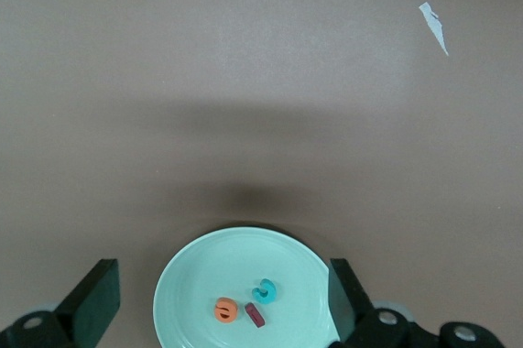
the green plate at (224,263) forward offset from the fingertips along the gripper's pointing direction:
20.3 cm.
sideways offset of the green plate from fingertips:
Left by 1.4 cm.
